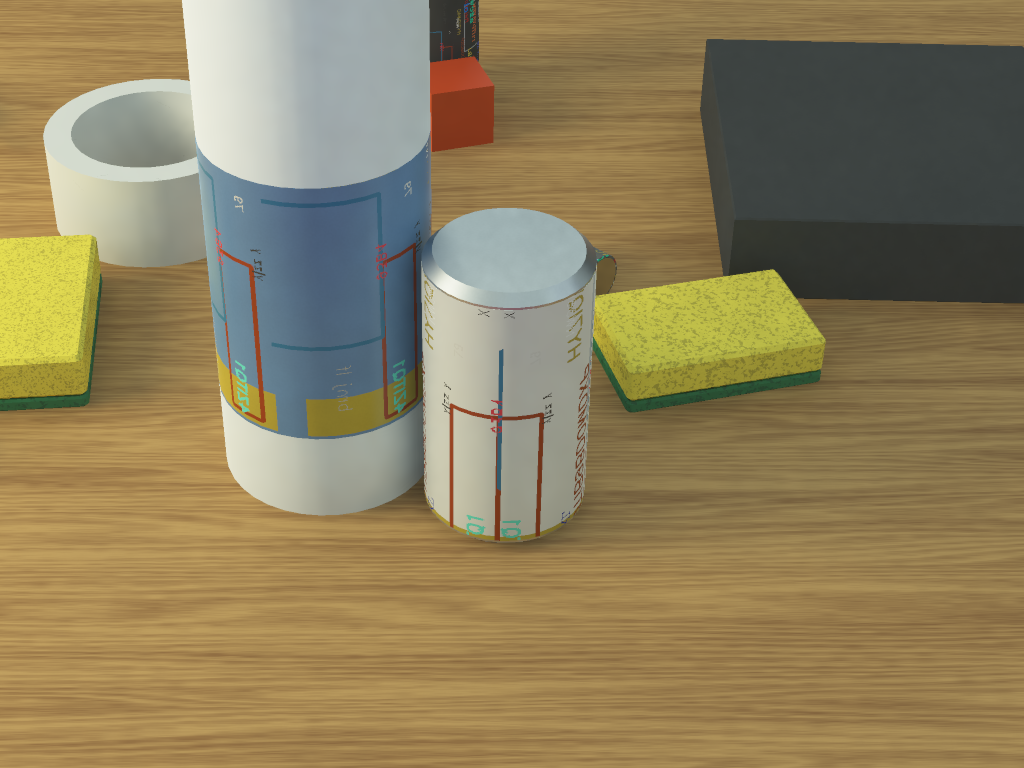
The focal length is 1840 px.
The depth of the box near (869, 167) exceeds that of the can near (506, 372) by 21.1 centimetres.
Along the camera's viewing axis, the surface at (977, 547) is 74.2 centimetres out.
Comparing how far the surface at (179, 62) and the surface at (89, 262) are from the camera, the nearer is the surface at (89, 262).
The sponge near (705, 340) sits 81.1 centimetres from the camera.
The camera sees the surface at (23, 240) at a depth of 85.9 centimetres.
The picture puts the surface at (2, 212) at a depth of 92.9 centimetres.
